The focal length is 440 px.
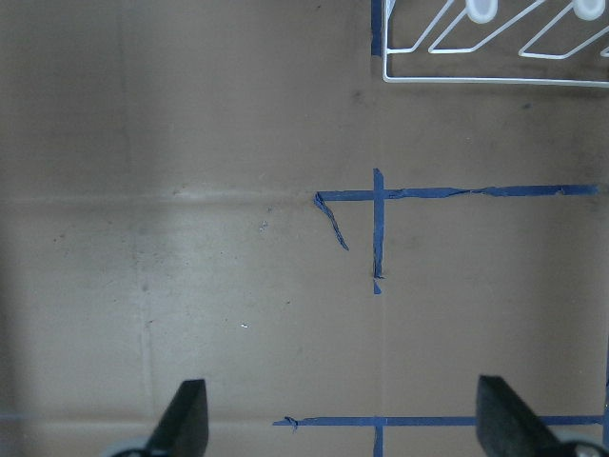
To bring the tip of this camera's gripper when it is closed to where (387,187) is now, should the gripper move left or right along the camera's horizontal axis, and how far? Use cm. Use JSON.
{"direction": "right", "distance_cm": 6.8}

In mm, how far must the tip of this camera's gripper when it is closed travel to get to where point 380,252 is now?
298

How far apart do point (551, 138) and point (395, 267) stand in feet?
0.65

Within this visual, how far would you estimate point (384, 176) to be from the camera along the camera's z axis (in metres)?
0.44

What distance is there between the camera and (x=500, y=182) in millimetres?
437

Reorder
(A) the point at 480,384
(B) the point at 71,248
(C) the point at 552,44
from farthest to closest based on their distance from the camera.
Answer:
(B) the point at 71,248, (C) the point at 552,44, (A) the point at 480,384

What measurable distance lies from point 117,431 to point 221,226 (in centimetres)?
25.9

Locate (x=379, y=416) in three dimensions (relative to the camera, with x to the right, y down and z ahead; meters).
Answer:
(0.074, 0.203, 0.469)

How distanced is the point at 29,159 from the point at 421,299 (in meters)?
0.43

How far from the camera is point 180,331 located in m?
0.47

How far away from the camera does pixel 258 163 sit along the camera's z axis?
0.45 metres

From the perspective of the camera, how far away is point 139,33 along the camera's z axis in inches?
17.12

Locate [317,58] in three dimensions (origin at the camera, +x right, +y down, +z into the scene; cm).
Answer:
(0.8, -16.4, 43.1)

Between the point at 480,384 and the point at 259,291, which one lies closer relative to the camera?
the point at 480,384

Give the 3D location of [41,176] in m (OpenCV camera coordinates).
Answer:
(-0.278, -0.051, 0.455)

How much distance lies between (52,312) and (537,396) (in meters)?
0.52

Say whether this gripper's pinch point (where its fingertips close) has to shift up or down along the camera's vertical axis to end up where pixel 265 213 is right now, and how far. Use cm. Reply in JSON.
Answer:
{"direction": "up", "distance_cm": 7.3}

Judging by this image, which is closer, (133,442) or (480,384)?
(480,384)

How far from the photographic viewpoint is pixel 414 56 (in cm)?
42.6

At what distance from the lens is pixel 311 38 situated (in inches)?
16.89

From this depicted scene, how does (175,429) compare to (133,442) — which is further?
(133,442)

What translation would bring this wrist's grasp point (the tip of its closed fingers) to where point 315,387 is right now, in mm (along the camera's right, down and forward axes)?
(-5, 111, 309)

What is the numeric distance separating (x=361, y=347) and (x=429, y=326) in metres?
0.07

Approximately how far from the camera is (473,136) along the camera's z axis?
433mm

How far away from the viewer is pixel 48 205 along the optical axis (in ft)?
1.50

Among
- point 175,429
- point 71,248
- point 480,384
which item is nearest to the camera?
point 175,429

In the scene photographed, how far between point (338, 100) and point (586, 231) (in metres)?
0.28
